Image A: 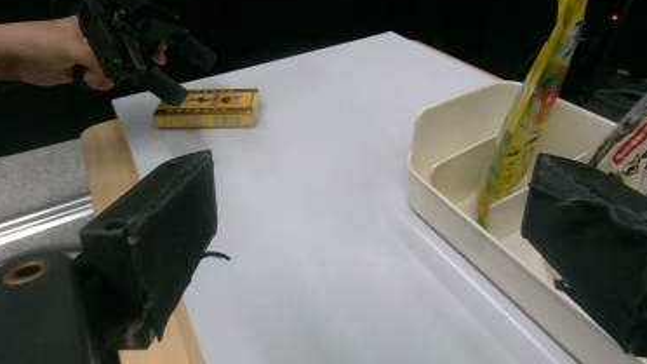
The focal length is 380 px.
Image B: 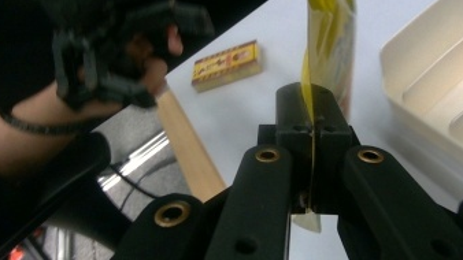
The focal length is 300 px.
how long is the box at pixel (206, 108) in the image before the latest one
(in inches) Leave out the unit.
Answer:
4.8
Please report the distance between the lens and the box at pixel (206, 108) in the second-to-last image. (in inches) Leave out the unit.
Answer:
18.1
